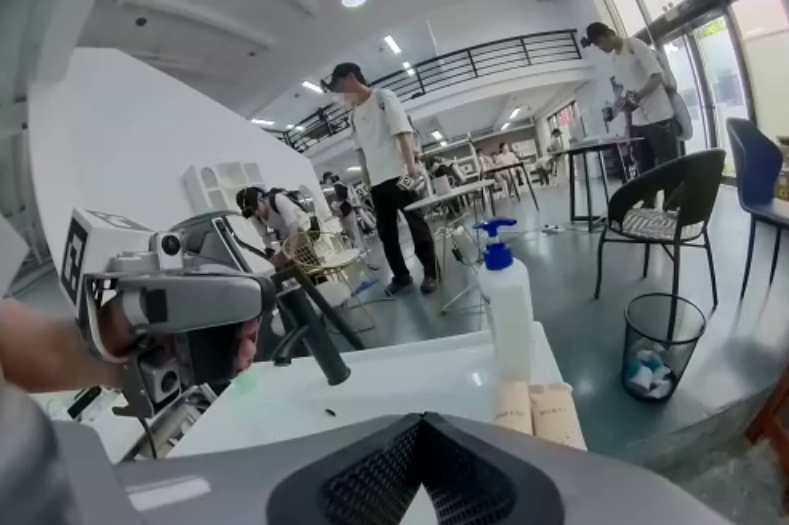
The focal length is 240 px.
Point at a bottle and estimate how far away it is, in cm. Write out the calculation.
Pixel: (501, 276)
Edge pixels: (490, 303), (530, 297)
Span in the image = √((530 - 490)² + (303 - 297)²) = 40 px
Real span ≈ 4.1 cm
Depth = focal length · real span / span in the image = 240 · 4.1 / 40 = 24.6 cm
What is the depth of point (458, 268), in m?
2.014
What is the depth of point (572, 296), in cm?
115.7
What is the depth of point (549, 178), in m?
4.196
